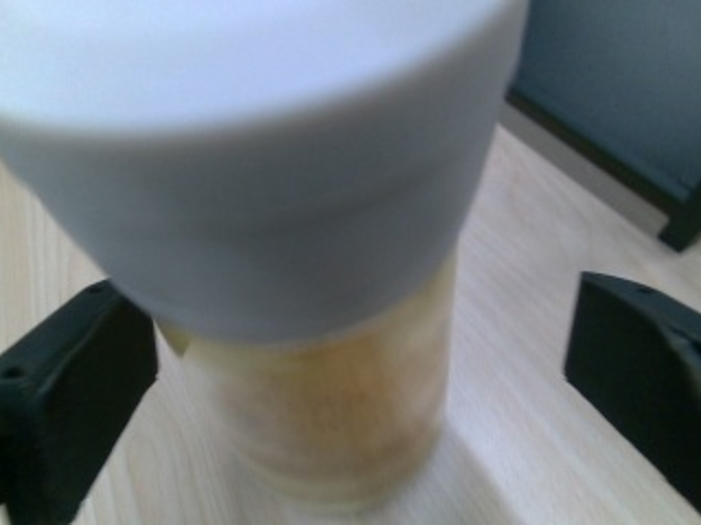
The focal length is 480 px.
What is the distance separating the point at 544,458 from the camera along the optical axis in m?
0.147

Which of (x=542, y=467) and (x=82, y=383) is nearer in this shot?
(x=82, y=383)

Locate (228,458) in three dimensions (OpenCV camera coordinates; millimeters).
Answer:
(-39, 63, 151)

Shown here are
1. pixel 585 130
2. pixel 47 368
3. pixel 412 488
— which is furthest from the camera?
pixel 585 130

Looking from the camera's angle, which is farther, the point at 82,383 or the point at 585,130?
the point at 585,130

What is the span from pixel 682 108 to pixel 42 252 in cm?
27.3

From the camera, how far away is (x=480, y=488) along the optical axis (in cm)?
14.3

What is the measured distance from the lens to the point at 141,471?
0.489 ft

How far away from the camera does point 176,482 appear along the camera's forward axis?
0.483ft

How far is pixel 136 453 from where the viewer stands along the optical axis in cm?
15.2

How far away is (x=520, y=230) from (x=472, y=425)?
0.083 metres

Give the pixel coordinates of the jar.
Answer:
(336,427)

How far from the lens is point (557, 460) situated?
0.147 m

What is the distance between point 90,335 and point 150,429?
104mm

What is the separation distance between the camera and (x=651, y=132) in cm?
20.5

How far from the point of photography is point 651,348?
0.247 feet

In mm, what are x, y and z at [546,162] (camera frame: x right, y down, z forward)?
(87, -45, 219)

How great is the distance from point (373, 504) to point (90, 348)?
0.334ft
